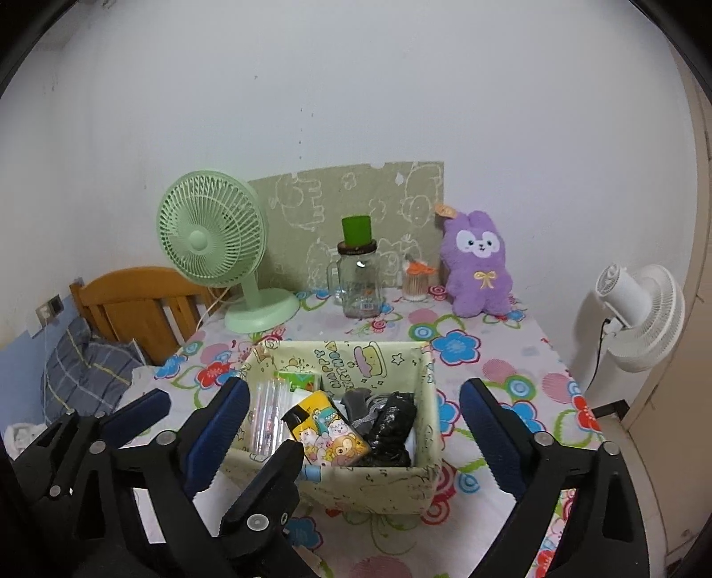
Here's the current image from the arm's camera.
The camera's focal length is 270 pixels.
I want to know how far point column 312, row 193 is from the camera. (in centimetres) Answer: Its depth is about 55.5 centimeters.
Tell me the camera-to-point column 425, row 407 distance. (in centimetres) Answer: It's roughly 21.5 centimeters from the lens.
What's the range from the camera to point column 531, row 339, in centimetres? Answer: Roughly 39.5 centimeters from the viewpoint.
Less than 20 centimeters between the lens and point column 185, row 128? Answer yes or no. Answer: No
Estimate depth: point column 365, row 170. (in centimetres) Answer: Estimated at 52.1 centimeters.
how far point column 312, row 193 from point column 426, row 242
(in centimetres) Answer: My estimate is 27.0 centimeters.
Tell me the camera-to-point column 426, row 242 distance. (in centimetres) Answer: Maybe 58.0 centimeters.
